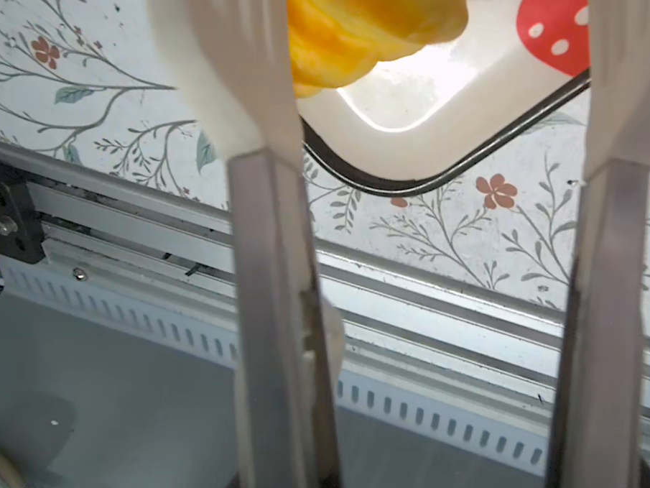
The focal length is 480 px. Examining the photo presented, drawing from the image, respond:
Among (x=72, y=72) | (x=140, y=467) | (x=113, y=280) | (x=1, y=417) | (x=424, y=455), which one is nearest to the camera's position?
(x=72, y=72)

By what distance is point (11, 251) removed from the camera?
391mm

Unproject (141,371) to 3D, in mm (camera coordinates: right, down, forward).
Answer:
(-133, 86, 441)

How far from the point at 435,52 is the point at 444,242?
93mm

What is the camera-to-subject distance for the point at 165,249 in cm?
33.5

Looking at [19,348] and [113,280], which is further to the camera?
[19,348]

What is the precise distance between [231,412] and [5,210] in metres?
0.20

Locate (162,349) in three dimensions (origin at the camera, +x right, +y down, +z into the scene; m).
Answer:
(-0.110, 0.067, 0.407)

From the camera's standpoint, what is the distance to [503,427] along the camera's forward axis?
0.30 meters

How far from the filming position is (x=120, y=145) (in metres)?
0.30

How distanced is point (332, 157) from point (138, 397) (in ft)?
1.08

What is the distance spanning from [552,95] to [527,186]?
0.05 metres

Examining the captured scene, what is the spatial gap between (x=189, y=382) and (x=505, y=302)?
266 millimetres

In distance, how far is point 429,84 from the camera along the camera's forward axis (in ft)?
0.61

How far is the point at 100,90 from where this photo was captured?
277mm

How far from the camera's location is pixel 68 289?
40.8 cm

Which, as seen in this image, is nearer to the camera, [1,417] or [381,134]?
[381,134]

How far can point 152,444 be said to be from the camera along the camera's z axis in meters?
0.52

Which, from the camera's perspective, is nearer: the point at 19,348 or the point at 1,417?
the point at 19,348

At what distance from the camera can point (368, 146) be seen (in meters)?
0.21

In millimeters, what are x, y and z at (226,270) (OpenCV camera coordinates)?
(-55, 12, 324)

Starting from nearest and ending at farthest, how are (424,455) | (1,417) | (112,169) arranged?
(112,169), (424,455), (1,417)

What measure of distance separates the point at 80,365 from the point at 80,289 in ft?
0.33
